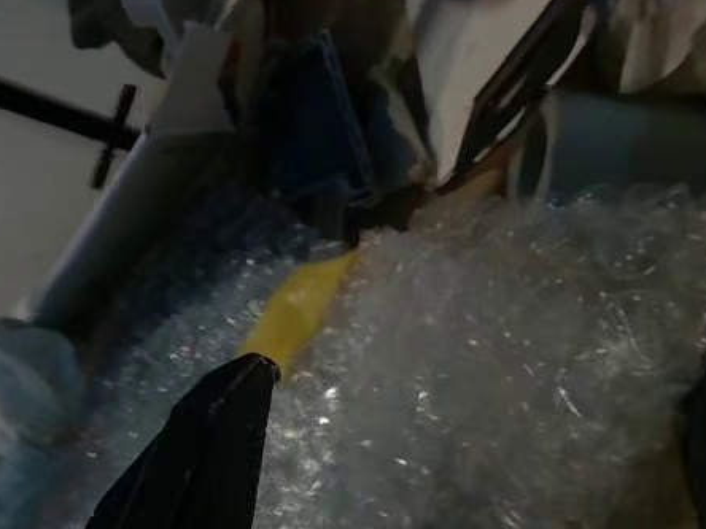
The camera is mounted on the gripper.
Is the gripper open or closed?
Open
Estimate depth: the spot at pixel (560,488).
Approximately 4 inches
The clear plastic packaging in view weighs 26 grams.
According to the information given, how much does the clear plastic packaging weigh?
The clear plastic packaging weighs 26 grams.
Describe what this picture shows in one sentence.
A dim, blurry close-up shows a black gripper finger near a large heap of shiny, clear plastic packaging, with assorted cluttered items behind it.
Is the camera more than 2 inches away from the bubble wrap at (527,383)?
Yes
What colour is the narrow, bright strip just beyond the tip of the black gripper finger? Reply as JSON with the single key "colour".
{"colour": "yellow"}
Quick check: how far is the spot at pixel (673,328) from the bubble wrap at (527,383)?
Approximately 1 inch
